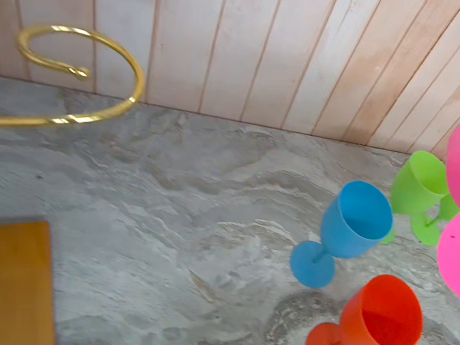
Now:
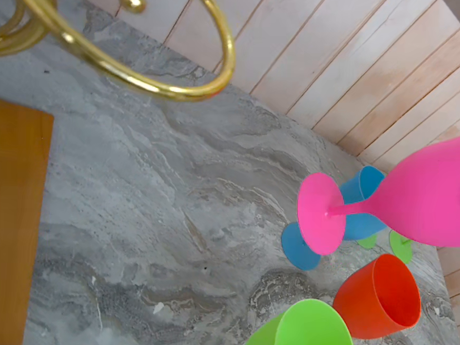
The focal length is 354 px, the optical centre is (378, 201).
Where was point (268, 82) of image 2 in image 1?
[253, 103]
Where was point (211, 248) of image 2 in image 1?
[220, 296]
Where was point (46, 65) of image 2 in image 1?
[37, 170]
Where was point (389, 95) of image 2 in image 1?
[380, 78]
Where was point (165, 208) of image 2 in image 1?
[170, 270]
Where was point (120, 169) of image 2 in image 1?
[122, 247]
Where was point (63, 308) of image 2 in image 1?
out of view
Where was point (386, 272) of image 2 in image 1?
[385, 290]
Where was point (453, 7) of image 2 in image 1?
out of view
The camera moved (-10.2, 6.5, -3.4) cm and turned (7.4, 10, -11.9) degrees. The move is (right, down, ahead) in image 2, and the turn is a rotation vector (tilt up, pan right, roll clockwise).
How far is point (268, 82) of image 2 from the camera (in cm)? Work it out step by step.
Match in image 1: (253, 103)
Lens distortion: small, but non-square pixels can throw off triangulation
Depth by eye ≈ 64.7 cm
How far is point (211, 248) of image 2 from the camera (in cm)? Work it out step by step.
Match in image 1: (220, 296)
Lens distortion: small, but non-square pixels can throw off triangulation
Depth by eye ≈ 44.1 cm
